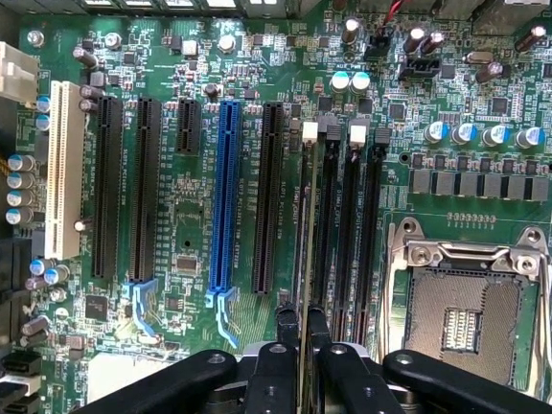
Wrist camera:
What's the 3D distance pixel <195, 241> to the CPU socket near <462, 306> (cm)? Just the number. 13.2
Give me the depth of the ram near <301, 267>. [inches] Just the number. 7.2
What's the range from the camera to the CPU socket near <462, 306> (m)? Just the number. 0.176
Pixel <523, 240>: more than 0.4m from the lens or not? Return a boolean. False
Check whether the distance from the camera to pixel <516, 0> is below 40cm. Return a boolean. True
